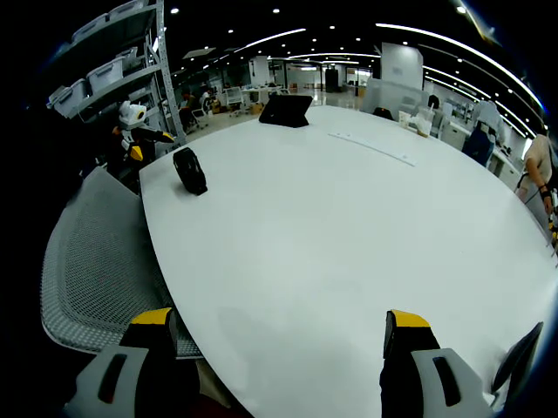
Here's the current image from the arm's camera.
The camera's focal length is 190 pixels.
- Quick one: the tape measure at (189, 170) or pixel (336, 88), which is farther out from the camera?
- pixel (336, 88)
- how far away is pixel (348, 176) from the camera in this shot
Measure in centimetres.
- 34.6 centimetres
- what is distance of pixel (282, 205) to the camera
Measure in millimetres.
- 299 millimetres
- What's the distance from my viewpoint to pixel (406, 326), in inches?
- 2.7 inches
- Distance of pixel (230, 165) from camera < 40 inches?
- yep
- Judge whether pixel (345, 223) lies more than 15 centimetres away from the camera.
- yep
